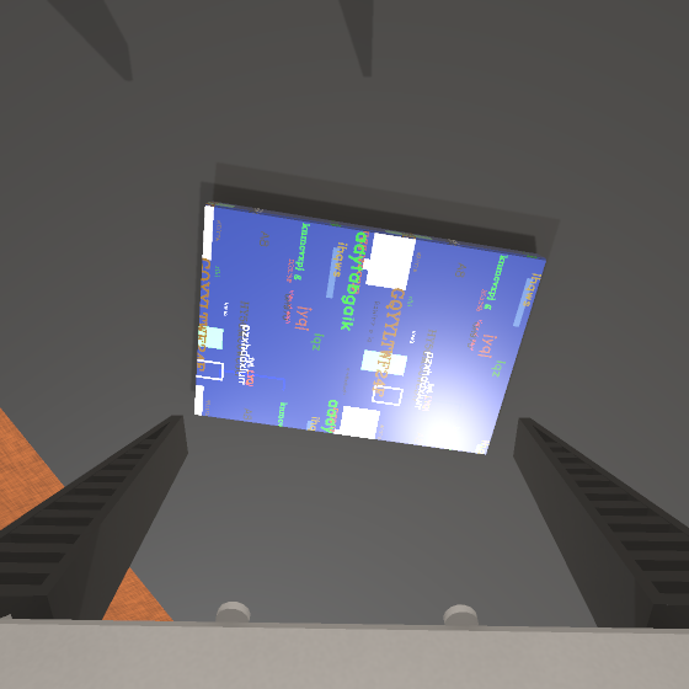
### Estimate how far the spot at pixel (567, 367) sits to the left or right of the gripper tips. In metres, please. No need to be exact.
right 0.13 metres

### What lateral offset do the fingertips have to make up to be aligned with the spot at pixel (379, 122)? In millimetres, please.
right 14 millimetres

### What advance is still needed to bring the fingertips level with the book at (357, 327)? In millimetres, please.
around 133 millimetres

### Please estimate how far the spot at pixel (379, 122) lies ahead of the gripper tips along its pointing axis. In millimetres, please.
around 146 millimetres

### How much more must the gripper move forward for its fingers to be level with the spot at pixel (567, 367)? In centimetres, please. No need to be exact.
around 15 centimetres

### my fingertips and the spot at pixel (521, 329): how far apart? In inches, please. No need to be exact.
around 7 inches

